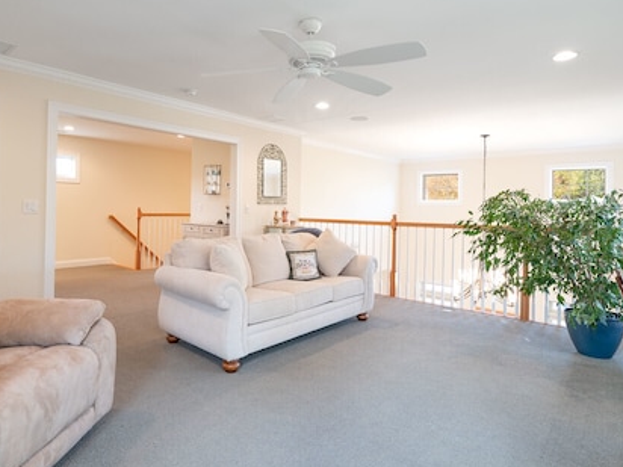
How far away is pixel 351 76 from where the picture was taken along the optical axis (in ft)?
9.53

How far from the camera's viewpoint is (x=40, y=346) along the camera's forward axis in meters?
1.91

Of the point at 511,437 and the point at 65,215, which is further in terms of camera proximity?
the point at 65,215

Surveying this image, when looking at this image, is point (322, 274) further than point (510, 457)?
Yes

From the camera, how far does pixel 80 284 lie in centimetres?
555

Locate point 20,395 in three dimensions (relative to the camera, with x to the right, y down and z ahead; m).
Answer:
(-1.16, 0.64, 1.45)

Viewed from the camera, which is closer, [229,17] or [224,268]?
[229,17]

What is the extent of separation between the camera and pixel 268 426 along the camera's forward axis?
7.35 ft

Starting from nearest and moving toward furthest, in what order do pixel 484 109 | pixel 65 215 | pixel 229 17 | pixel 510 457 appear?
pixel 510 457, pixel 229 17, pixel 484 109, pixel 65 215

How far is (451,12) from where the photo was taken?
107 inches

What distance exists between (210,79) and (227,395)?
3015 mm

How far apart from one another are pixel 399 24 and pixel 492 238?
2.09 m

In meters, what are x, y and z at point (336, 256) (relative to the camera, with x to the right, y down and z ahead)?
(0.23, 0.23, 4.31)

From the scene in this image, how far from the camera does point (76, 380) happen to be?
1.77 meters

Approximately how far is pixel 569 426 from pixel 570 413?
19 cm

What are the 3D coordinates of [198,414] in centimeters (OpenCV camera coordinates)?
(-68, 107, 231)

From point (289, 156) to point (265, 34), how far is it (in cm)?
448

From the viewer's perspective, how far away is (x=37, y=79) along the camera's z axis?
3.42 metres

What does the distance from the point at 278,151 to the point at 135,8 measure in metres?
4.03

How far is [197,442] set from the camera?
205 cm

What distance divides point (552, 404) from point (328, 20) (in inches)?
114

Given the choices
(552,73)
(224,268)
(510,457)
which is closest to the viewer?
(510,457)

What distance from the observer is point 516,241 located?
367cm
